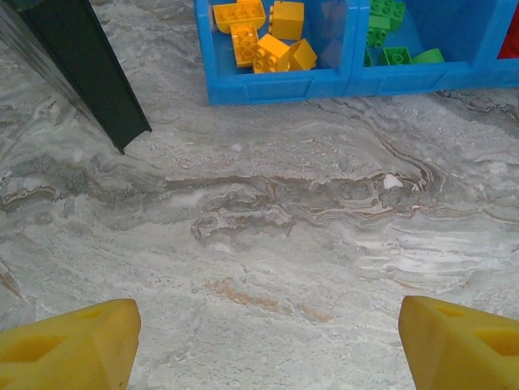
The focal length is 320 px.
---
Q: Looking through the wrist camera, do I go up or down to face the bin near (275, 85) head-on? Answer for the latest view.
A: Up.
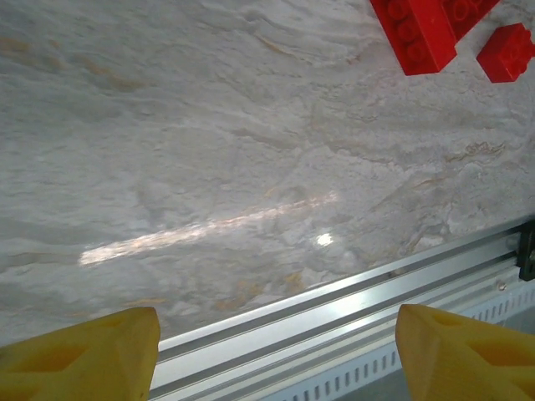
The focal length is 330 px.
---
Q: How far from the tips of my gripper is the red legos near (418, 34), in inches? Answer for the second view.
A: 8.2 inches.
